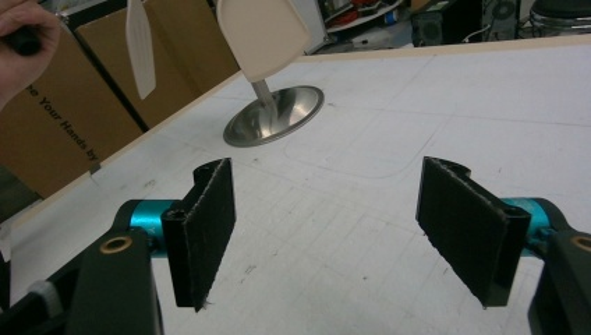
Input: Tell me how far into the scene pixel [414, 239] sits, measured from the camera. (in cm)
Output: 18.9
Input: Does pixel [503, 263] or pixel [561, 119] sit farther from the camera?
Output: pixel [561, 119]
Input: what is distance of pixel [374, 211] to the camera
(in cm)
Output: 21.8
